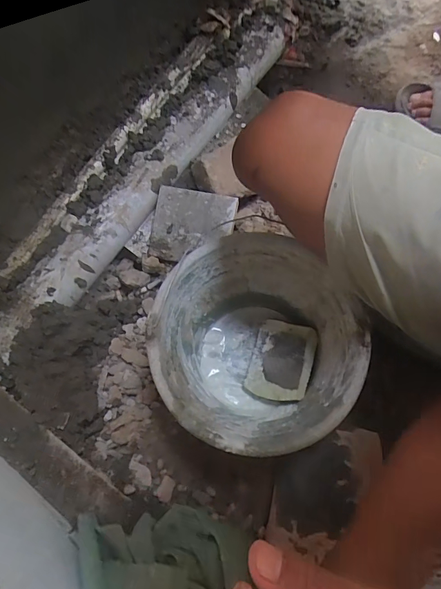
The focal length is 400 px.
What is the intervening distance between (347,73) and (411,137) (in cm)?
53.7

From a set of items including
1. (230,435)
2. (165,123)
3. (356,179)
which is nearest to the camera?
(356,179)

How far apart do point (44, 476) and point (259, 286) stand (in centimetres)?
38.6

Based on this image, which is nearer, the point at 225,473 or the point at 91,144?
the point at 225,473

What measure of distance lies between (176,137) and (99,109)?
0.130 m

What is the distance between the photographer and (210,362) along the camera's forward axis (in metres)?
0.610

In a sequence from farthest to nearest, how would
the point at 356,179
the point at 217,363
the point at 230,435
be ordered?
1. the point at 217,363
2. the point at 230,435
3. the point at 356,179

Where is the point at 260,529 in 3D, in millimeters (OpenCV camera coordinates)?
(55, 318, 549)

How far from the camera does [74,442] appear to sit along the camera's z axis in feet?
1.819

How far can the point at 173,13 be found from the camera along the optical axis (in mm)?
674

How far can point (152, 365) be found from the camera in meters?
0.465

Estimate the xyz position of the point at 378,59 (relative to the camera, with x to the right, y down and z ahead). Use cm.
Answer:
(31.0, -46.0, 79.2)

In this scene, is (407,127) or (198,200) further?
(198,200)

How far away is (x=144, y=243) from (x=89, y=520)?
1.383ft

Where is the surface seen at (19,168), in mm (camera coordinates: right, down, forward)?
(-304, -191, 612)

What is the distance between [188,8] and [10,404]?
27.61 inches

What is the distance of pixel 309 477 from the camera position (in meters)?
0.538

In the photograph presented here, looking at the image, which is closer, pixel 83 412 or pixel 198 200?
pixel 83 412

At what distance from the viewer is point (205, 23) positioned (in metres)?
0.726

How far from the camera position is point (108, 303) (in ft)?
2.340

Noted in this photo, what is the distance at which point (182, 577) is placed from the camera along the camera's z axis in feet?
1.391

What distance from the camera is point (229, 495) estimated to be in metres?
0.554

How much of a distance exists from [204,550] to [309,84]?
2.886ft
